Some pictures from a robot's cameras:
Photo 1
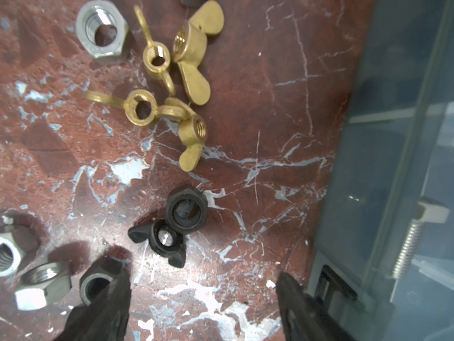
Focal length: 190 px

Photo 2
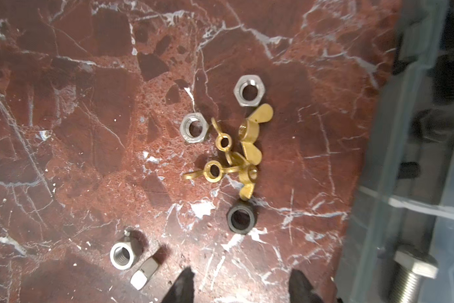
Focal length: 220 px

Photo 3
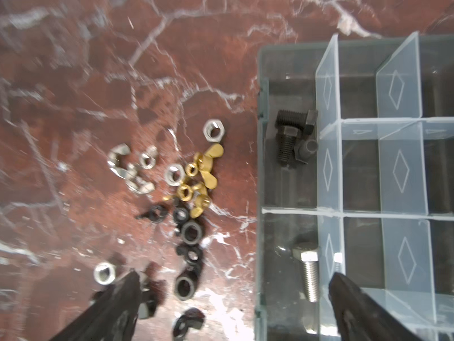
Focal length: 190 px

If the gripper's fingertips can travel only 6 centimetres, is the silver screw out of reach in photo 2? yes
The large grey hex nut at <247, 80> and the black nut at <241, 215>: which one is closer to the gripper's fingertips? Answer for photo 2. the black nut
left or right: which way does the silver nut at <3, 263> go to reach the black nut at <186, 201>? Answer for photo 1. right
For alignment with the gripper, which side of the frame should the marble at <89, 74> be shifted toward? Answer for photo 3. right
